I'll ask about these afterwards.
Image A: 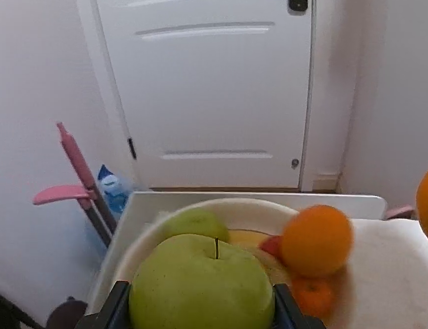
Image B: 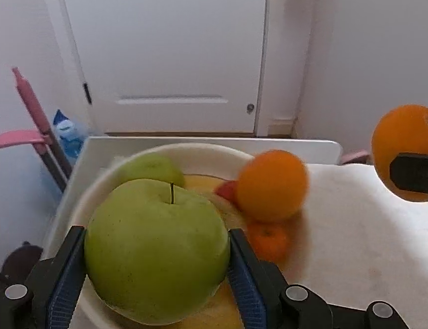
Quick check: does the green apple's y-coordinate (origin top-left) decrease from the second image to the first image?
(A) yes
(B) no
(B) no

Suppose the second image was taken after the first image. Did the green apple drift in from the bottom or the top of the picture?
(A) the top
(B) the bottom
(B) the bottom

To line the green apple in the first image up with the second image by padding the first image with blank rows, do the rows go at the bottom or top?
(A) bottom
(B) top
(A) bottom

